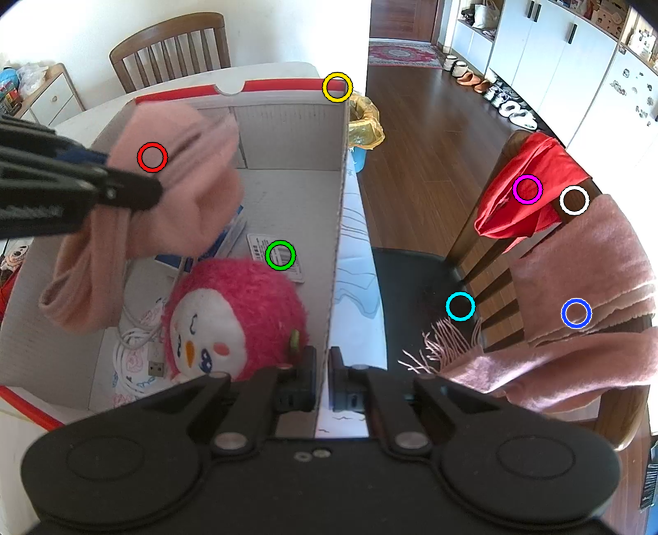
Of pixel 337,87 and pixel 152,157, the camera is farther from pixel 337,87.
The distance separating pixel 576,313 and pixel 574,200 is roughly 15.0 centimetres.
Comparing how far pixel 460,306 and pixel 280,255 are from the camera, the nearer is pixel 280,255.
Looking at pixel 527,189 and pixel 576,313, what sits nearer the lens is pixel 576,313.
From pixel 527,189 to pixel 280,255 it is 36.0 centimetres.
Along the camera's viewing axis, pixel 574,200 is 29.8 centimetres out.
